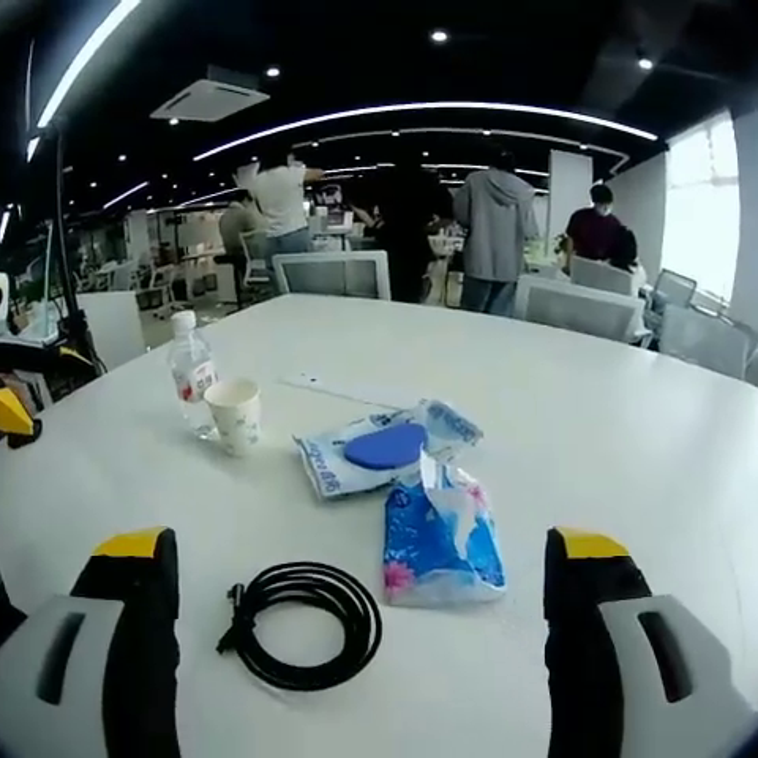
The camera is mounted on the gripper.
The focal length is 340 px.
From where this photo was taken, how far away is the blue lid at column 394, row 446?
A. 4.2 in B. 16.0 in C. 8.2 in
B.
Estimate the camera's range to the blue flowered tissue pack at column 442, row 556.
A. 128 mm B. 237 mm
B.
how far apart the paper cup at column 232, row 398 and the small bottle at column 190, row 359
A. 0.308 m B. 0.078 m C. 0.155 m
B.
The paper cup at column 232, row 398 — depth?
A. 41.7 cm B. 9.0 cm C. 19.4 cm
A.
